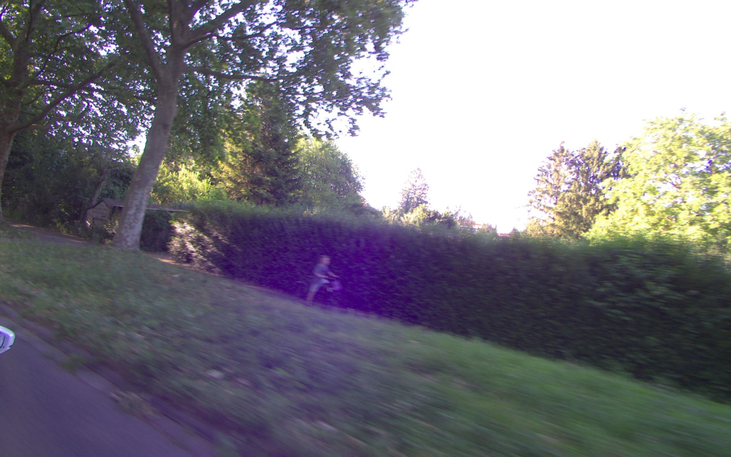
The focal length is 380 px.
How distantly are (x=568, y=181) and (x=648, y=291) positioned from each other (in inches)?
2102

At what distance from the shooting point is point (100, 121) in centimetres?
2553

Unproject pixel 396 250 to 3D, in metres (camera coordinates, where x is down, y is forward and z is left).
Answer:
(0.33, 11.00, -0.85)

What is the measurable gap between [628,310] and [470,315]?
11.3 feet

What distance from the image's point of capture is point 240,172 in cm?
3657

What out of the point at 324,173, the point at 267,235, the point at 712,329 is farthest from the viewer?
the point at 324,173

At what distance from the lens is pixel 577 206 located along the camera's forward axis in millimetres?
55064

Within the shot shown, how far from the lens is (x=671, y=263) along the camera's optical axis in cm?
822

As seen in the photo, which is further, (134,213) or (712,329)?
(134,213)

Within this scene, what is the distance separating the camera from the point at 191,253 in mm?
15889

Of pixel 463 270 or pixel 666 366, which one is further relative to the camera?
pixel 463 270

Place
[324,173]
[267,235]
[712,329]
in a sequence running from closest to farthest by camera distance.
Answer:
1. [712,329]
2. [267,235]
3. [324,173]

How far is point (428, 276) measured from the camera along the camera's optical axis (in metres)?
10.4

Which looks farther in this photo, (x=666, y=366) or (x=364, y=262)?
(x=364, y=262)

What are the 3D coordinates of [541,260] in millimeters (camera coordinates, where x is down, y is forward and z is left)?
(497, 9059, -4193)

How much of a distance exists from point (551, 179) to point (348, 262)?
52913 millimetres

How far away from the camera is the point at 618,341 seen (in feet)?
26.5

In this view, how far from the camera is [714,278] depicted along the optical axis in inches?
305

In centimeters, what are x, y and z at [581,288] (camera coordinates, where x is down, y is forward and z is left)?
(106, 842, -481)

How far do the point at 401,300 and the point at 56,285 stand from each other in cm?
765

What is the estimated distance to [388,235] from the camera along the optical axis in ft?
38.6

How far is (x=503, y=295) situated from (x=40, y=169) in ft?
118

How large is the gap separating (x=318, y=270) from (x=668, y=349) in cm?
799
